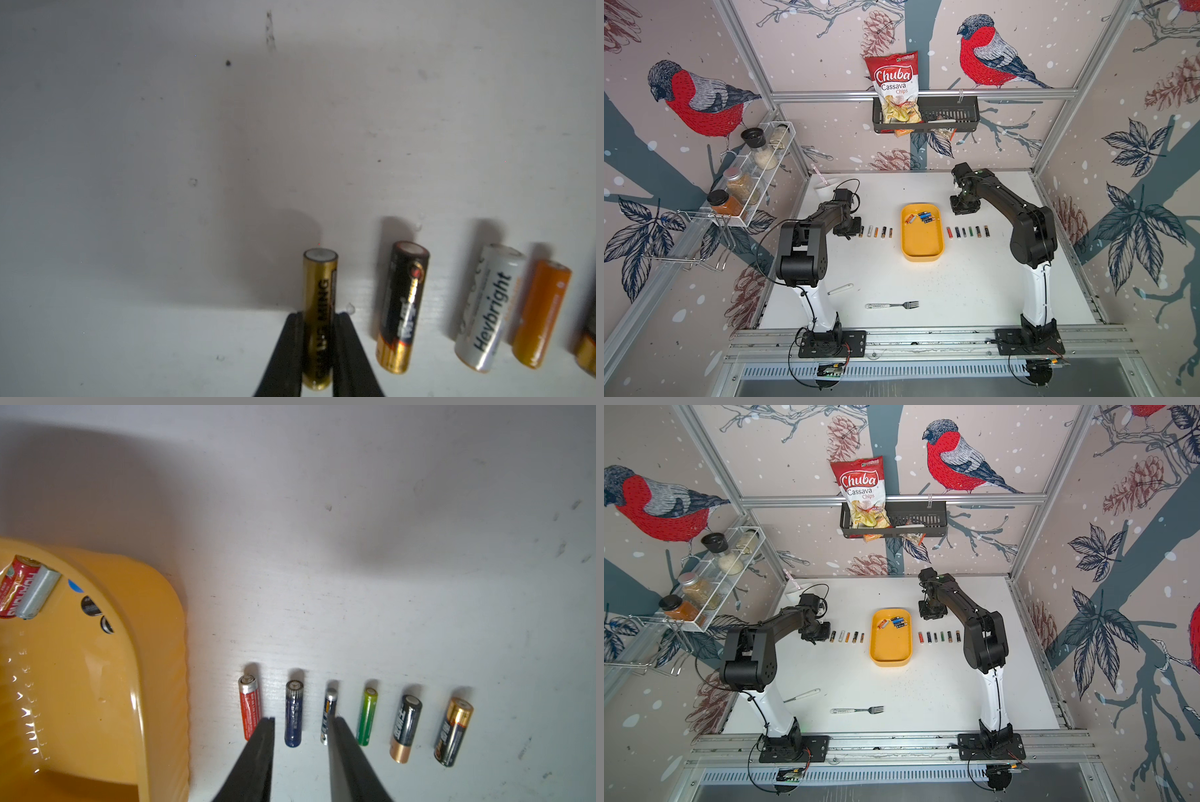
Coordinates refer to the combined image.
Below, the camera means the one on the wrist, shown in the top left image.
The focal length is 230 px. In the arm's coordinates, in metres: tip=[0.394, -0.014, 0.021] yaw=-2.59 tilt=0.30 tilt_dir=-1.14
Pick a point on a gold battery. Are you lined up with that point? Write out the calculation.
Gold battery: pixel (320, 278)
Spot straight below the gripper: (320, 322)
Error right in the picture ~ -0.001 m
Error up in the picture ~ 0.024 m
Picture right, in the arm's axes = (cos(yaw), sin(yaw)) = (cos(-2.59), sin(-2.59)) = (-0.852, -0.524)
Picture up, in the arm's axes = (-sin(yaw), cos(yaw)) = (0.524, -0.852)
Move = error right * picture right + error up * picture up = -0.001 * (-0.852, -0.524) + 0.024 * (0.524, -0.852) = (0.013, -0.020) m
Target = tip + move = (0.394, -0.014) + (0.013, -0.020) = (0.407, -0.034) m
Length of the move = sqrt(0.013**2 + (-0.020)**2) = 0.024 m
Lined up (within 0.02 m)? 0.024 >= 0.02, so no
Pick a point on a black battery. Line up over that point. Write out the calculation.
Black battery: pixel (404, 303)
Spot straight below the gripper: (320, 322)
Error right in the picture ~ 0.032 m
Error up in the picture ~ 0.011 m
Picture right, in the arm's axes = (cos(yaw), sin(yaw)) = (cos(-2.59), sin(-2.59)) = (-0.852, -0.524)
Picture up, in the arm's axes = (-sin(yaw), cos(yaw)) = (0.524, -0.852)
Move = error right * picture right + error up * picture up = 0.032 * (-0.852, -0.524) + 0.011 * (0.524, -0.852) = (-0.021, -0.026) m
Target = tip + move = (0.394, -0.014) + (-0.021, -0.026) = (0.373, -0.040) m
Length of the move = sqrt((-0.021)**2 + (-0.026)**2) = 0.033 m
Lined up before moving (within 0.02 m)? 0.033 >= 0.02, so no
